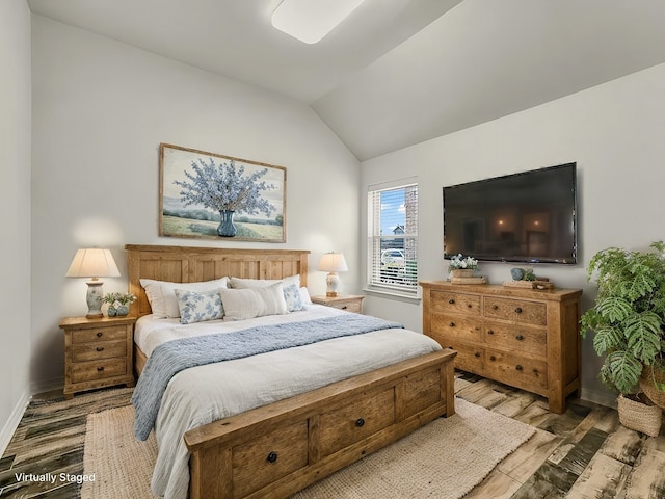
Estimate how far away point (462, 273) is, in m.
3.332
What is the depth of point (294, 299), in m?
3.416
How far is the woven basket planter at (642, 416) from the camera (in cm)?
220.1
